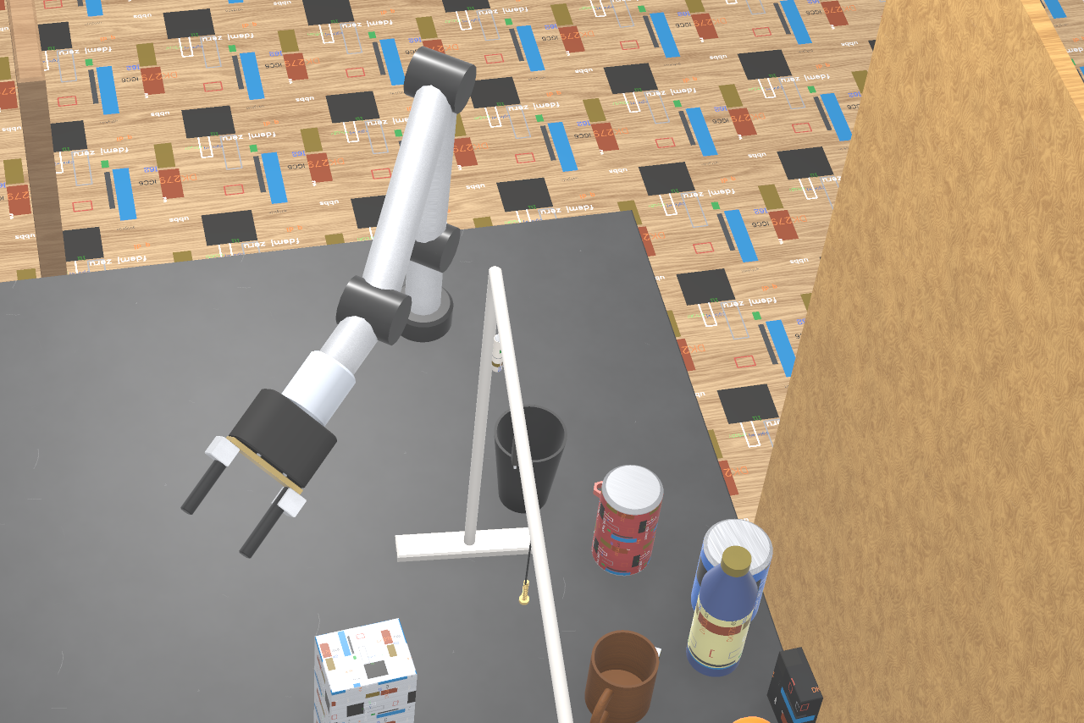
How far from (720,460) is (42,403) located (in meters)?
1.506

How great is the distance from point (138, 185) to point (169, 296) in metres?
1.454

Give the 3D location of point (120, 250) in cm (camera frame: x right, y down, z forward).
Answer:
(-73.1, -19.3, 408.7)

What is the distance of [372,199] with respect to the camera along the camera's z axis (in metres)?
4.212

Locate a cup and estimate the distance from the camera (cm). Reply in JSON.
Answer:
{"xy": [542, 450], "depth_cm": 261.7}

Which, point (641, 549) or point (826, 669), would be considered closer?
point (641, 549)

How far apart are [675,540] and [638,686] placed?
256 mm

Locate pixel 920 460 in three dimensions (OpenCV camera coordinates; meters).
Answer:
(0.457, 0.119, 2.840)

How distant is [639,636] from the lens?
2437 millimetres

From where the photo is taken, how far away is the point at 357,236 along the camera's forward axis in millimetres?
4151

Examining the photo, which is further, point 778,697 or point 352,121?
point 352,121

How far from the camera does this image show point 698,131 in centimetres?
438.9

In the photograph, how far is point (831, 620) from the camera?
3.257m

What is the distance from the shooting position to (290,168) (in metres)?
4.244

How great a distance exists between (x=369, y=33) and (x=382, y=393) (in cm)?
190.1

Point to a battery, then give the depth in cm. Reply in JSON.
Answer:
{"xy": [496, 355], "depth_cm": 221.1}

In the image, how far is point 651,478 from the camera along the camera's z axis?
8.238 feet

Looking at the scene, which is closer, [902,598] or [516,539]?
[516,539]

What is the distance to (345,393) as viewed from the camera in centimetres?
238.7
